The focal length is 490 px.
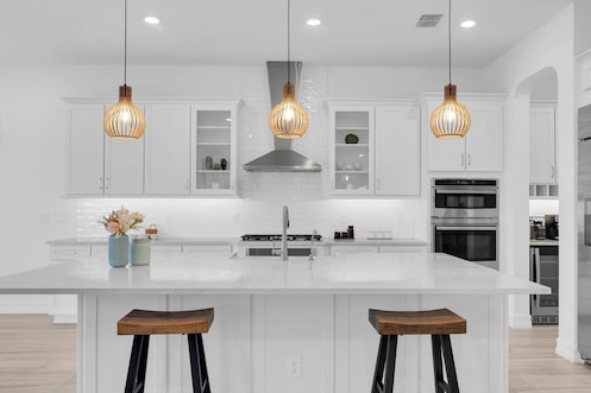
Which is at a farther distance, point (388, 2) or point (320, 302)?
point (388, 2)

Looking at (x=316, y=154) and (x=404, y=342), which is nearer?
(x=404, y=342)

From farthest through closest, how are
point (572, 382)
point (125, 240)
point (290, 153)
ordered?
point (290, 153) → point (572, 382) → point (125, 240)

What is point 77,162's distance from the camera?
5475 millimetres

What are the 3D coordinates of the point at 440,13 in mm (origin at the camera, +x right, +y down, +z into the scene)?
(1250, -1577, 4200)

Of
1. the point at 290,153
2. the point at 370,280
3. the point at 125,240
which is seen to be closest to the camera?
the point at 370,280

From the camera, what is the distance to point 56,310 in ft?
17.2

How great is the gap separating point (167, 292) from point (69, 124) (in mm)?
3922

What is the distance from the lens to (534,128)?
5647mm

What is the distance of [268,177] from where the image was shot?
5849mm

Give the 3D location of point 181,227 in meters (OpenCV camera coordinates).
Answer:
(-1.34, 0.36, 5.82)

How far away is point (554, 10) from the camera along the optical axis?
4.12 meters

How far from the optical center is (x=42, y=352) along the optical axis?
4.27 m

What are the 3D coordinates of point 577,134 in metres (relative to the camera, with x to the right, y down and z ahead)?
(2.27, -0.50, 3.90)

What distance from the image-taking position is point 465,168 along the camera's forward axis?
5244mm

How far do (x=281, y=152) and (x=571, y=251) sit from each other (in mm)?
2996

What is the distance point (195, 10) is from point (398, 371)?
10.8 feet

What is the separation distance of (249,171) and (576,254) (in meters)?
3.45

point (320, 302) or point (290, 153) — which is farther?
point (290, 153)

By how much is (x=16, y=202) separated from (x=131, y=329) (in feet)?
14.7

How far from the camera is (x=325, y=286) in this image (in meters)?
2.31

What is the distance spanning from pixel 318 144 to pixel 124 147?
219 cm

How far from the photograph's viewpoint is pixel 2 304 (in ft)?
18.8
